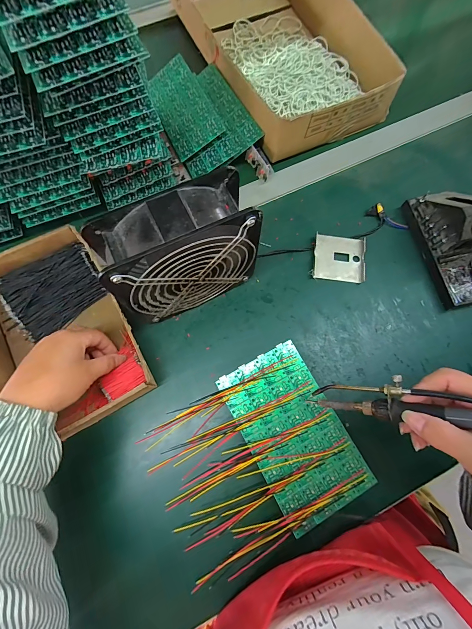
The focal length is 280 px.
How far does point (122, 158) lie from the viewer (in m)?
0.356

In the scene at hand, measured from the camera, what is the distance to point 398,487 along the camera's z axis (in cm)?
33.2

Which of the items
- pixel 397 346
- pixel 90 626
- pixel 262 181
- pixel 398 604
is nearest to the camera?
pixel 398 604

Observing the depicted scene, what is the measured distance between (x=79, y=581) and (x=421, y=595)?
0.300 m

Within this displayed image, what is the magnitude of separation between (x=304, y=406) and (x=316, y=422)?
0.022 meters

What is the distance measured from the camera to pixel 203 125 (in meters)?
0.427

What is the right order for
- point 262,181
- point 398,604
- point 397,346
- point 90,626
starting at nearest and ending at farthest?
point 398,604 → point 90,626 → point 397,346 → point 262,181

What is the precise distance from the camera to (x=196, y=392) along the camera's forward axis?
34.4cm

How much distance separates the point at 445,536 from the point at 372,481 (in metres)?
0.188

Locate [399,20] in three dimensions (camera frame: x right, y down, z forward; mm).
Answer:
(548, -987, 956)

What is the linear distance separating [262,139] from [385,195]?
0.210 meters

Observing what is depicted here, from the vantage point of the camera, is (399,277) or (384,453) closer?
(384,453)

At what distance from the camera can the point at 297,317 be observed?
37.1 centimetres

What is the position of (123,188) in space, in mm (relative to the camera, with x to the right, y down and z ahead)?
(-162, -181, 410)

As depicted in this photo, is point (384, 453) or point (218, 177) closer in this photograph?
point (218, 177)

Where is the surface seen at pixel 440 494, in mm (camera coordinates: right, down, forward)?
(323, 284, 450)

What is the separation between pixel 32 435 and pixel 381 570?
29.8cm

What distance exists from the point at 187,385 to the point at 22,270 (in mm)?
260

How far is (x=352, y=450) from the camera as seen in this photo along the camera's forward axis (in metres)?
0.314

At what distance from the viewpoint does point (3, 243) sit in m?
0.403

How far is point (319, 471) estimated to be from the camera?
0.307m

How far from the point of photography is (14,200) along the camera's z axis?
366mm

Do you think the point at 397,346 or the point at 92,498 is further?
the point at 397,346
